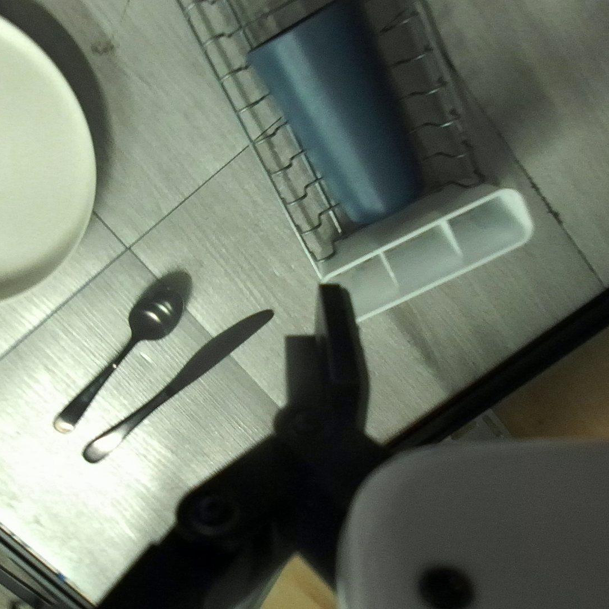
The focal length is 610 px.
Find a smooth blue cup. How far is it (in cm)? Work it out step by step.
Position in the image: (318, 64)
Edge pixels: (301, 144), (392, 90)
Size in pixels = √((392 - 301)² + (144 - 90)²) = 106 px
Real size ≈ 7.3 cm
Distance = focal length · real size / size in pixels = 610 · 7.3 / 106 = 42.0 cm
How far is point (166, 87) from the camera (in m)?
0.495
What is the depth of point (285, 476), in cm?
10.4
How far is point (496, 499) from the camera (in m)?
0.076
